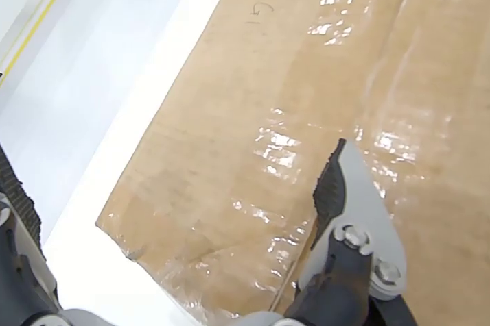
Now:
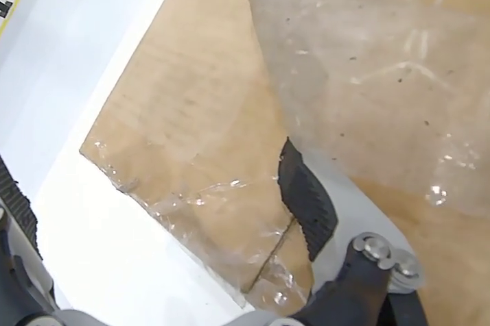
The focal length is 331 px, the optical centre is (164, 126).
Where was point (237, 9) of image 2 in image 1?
[233, 92]
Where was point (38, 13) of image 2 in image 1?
[27, 84]
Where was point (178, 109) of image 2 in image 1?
[187, 182]
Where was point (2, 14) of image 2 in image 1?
out of view
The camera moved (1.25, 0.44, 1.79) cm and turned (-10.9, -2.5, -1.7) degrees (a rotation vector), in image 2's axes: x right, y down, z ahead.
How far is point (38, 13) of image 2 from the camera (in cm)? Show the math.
Match in image 1: (27, 84)
Lens distortion: small
Corrected for the turn = (27, 84) rotated by (10.9, 2.5, 1.7) degrees = (40, 15)
Parallax in x = 40 - 38 = 2 px, too small to triangulate
Estimated depth ≈ 219.8 cm
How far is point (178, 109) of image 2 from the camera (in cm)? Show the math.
Match in image 1: (187, 182)
Lens distortion: small
Corrected for the turn = (187, 182) rotated by (10.9, 2.5, 1.7) degrees = (200, 119)
Parallax in x = 200 - 178 = 22 px
Pixels from centre = 200 - 164 = 36 px
Depth = (focal length × move right - pixels from centre × move ahead) / parallax = (331 × 1.25 - 36 × 1.79) / 22 = (413.75 - 64.44) / 22 = 349.31 / 22 = 15.9 cm
